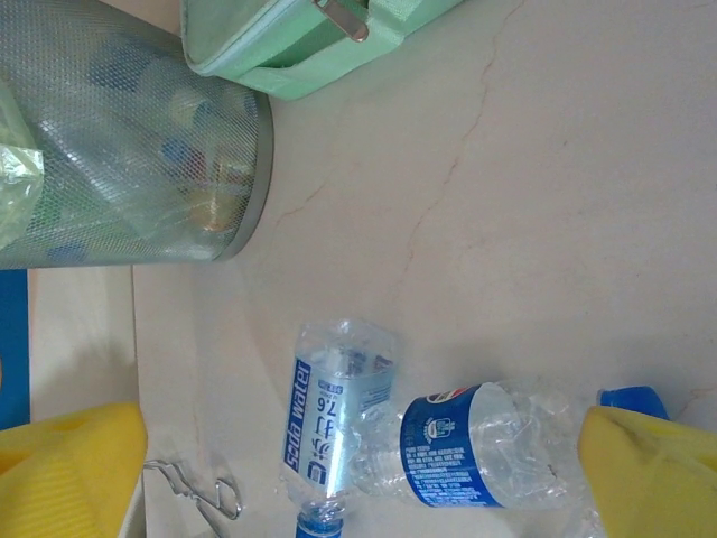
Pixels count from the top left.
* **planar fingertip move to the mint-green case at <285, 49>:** left by 5.1 cm and up by 7.2 cm
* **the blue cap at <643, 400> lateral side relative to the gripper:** right
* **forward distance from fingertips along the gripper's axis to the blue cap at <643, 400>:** 6.3 cm
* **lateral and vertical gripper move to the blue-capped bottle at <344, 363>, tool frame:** left by 1.0 cm and down by 9.3 cm
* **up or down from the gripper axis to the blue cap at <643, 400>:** down
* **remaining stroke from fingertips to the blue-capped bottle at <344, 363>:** 13.6 cm
